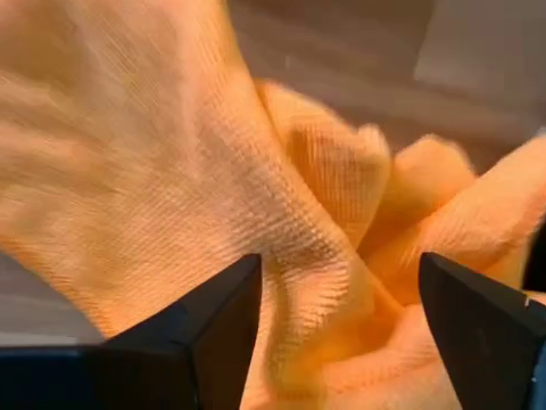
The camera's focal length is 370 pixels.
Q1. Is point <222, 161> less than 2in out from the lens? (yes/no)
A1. No

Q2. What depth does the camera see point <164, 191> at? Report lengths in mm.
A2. The depth is 134mm.

